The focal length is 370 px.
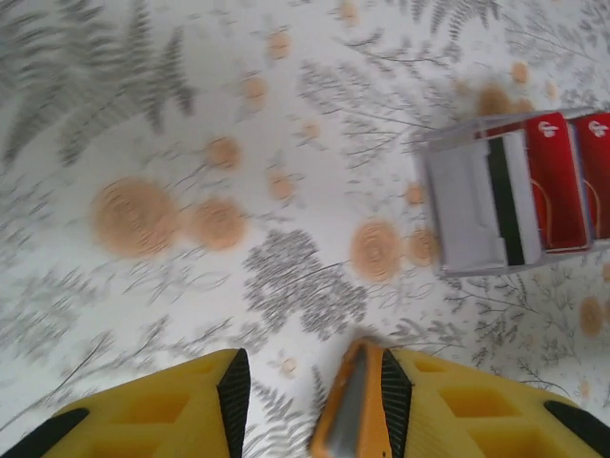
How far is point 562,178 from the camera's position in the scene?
243mm

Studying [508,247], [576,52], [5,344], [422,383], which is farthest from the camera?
[576,52]

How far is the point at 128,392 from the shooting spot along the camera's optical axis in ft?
0.222

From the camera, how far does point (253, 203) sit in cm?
21.2

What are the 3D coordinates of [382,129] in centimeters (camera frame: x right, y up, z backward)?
(5.2, 6.9, -25.7)

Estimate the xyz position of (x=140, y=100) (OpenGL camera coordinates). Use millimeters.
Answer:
(-86, 66, -189)

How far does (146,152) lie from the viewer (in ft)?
0.618

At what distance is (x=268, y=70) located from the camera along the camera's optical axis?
0.222m

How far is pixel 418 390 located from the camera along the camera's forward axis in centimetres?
6.7

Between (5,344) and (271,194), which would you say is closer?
(5,344)

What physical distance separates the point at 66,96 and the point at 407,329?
0.239m

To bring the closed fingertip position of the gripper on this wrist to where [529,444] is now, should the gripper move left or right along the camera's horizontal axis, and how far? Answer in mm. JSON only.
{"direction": "right", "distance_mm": 32}

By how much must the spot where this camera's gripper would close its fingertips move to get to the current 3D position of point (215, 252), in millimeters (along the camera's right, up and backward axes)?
(-52, 22, -107)

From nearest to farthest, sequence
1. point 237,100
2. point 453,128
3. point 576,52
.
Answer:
point 237,100 < point 453,128 < point 576,52

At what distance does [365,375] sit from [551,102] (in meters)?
0.318

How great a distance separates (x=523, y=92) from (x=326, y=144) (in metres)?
0.219

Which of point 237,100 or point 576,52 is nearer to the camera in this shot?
point 237,100

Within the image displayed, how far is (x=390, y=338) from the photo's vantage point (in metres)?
0.248

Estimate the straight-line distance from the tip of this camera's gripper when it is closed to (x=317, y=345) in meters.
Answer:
0.135

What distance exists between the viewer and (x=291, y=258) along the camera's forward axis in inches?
8.66

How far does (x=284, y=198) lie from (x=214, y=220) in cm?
4.3

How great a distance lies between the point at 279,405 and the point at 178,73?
192mm

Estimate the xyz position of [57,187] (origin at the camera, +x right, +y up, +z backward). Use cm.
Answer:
(-11.6, 1.9, -17.0)

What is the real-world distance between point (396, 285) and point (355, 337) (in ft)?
0.152

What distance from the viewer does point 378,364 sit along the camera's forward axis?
0.704 ft

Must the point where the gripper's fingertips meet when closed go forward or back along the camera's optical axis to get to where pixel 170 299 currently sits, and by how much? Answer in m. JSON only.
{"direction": "forward", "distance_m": 0.095}

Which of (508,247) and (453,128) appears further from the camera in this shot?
(453,128)
